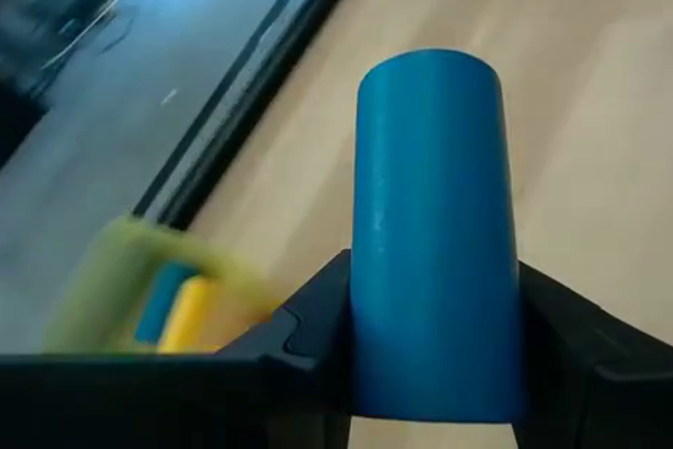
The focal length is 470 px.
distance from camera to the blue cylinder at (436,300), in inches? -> 2.9 inches
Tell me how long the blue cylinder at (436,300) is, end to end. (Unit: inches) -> 2.6 inches
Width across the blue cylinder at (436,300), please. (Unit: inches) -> 1.2 inches
